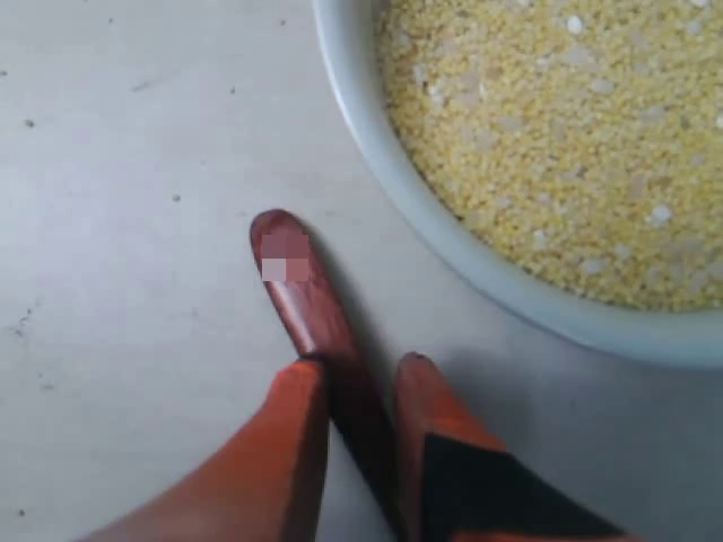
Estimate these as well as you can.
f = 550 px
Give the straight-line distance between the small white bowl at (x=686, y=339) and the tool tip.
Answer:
~2.4 in
